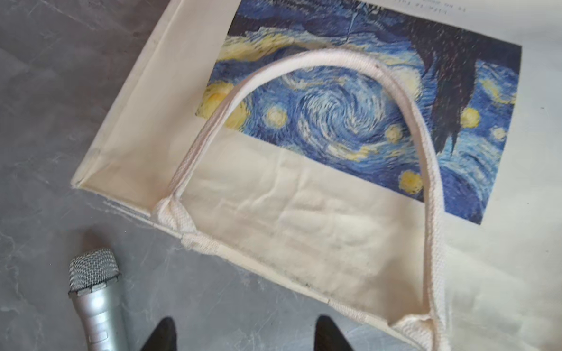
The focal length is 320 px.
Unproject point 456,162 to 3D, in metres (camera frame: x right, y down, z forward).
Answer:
(0.129, -0.010, 0.253)

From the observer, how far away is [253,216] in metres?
0.231

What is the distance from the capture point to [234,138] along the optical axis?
0.256m

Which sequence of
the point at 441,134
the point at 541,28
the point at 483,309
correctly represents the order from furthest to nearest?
the point at 541,28 → the point at 441,134 → the point at 483,309

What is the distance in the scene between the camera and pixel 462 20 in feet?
0.934

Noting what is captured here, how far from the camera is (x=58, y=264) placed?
0.331 meters

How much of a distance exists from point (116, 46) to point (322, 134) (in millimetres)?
284

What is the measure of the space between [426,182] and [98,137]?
0.843ft

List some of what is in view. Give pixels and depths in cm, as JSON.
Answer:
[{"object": "silver microphone", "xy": [97, 301], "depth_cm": 29.1}, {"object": "cream canvas bag", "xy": [344, 218], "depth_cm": 23.9}]

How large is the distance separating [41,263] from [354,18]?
396 millimetres

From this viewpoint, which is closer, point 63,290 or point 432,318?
point 432,318

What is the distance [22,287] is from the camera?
1.068 ft

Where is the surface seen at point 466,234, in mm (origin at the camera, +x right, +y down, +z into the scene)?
(129, 37, 241)

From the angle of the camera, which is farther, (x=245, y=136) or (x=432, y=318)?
(x=245, y=136)

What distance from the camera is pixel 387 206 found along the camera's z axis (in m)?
0.243

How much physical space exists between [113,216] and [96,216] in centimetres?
2.0

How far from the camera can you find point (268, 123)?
0.262 meters

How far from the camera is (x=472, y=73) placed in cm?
27.0
